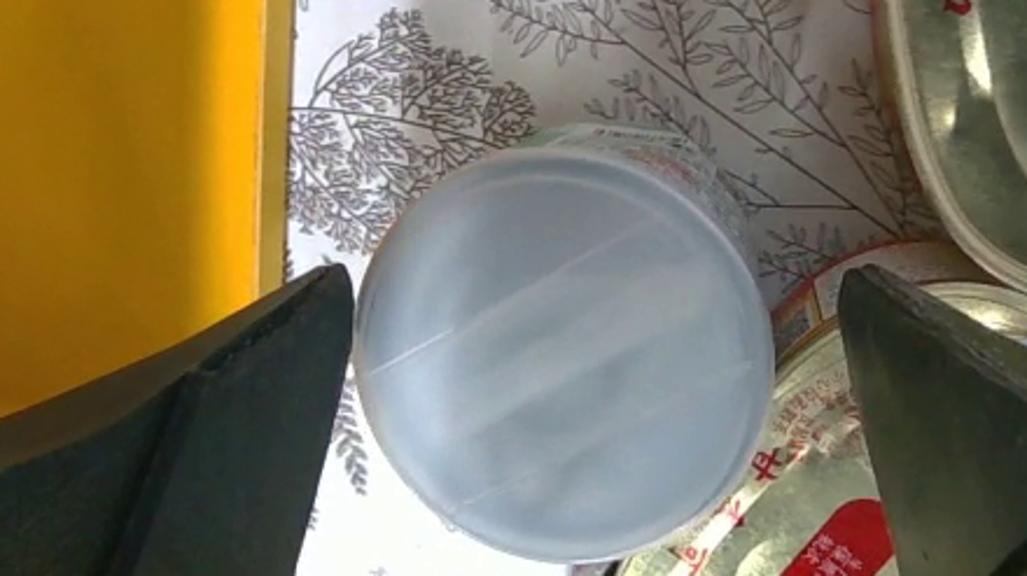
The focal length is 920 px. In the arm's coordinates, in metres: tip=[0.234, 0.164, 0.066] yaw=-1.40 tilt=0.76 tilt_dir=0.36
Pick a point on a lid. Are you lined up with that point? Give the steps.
Lid: at (566, 336)
Where the gripper would land if lowered straight down: (599, 285)
Gap right in the image ≈ 0.000 m
Gap up in the image ≈ -0.002 m
Image right, in the arm's axes = (cos(yaw), sin(yaw)) = (cos(-1.40), sin(-1.40)) = (0.170, -0.985)
Image up, in the arm's axes = (-sin(yaw), cos(yaw)) = (0.985, 0.170)
Move = gap right × image right + gap up × image up = 0.000 × (0.170, -0.985) + (-0.002) × (0.985, 0.170) = (-0.002, 0.000) m
New position = tip + move = (0.234, 0.164) + (-0.002, 0.000) = (0.232, 0.164) m
Distance to move = √((-0.002)² + 0.000²) = 0.002 m
Lined up (within 0.02 m)? 0.002 < 0.02, so yes
